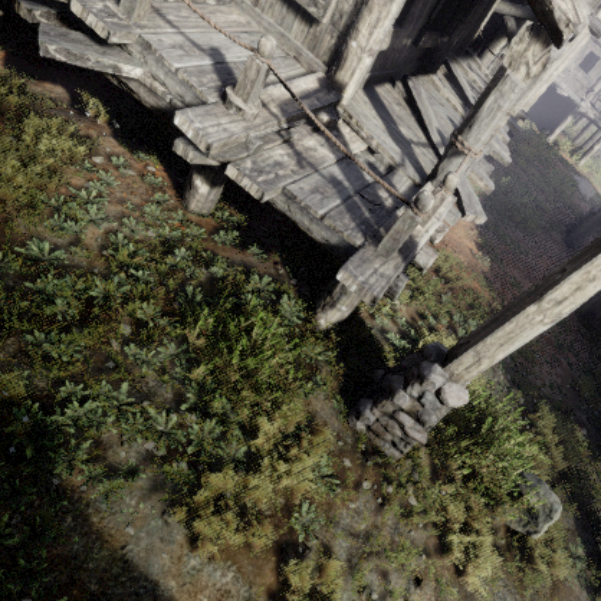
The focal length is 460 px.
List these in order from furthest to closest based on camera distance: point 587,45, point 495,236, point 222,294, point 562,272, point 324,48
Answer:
1. point 587,45
2. point 495,236
3. point 324,48
4. point 222,294
5. point 562,272

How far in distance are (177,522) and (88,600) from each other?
736 mm

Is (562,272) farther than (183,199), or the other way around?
(183,199)

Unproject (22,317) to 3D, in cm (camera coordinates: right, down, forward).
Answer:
(-228, 15, 396)

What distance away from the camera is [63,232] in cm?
468

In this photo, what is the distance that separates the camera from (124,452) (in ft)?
12.1

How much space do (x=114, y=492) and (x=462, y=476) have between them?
4068 mm

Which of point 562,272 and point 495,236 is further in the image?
point 495,236

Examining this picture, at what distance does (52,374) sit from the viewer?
3692 millimetres

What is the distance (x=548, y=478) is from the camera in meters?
6.23

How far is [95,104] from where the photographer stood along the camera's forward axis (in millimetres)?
6557

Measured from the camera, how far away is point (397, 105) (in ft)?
27.2

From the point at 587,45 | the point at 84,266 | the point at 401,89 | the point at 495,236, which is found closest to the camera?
the point at 84,266

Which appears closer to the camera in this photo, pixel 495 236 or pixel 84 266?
pixel 84 266

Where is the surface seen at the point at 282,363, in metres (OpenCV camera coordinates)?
(-0.18, 0.68, 4.89)

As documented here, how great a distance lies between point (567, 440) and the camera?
6.89 meters

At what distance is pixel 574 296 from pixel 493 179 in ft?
39.7

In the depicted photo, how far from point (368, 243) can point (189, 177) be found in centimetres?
244

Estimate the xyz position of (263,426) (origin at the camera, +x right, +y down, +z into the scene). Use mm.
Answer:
(-333, 1191, 4294)

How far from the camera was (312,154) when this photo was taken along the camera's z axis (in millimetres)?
5828

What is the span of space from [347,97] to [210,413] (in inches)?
192

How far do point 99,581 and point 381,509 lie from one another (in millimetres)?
2729

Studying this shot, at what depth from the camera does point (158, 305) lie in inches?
176
